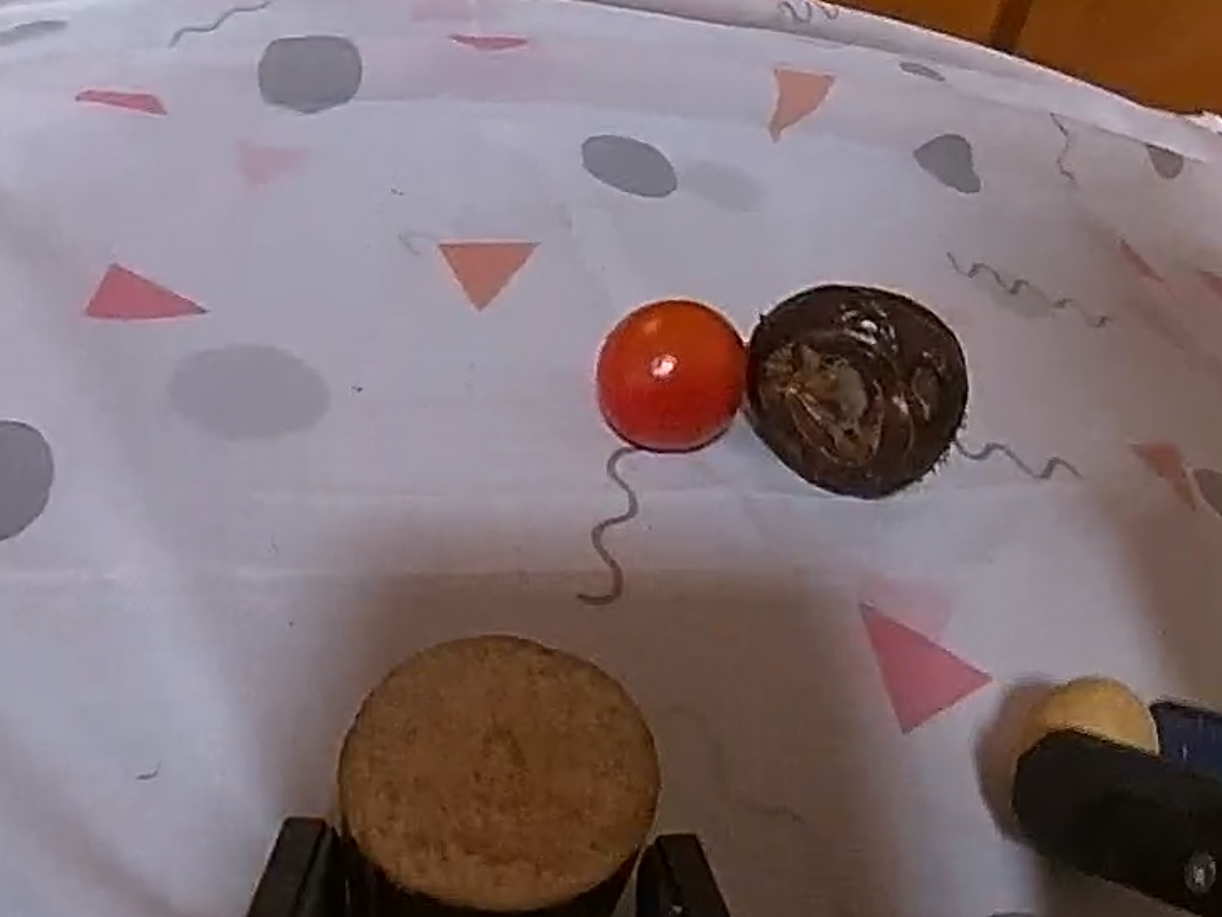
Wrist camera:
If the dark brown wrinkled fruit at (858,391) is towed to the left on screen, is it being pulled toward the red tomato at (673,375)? yes
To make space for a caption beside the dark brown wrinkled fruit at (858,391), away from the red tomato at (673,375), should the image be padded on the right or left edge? right
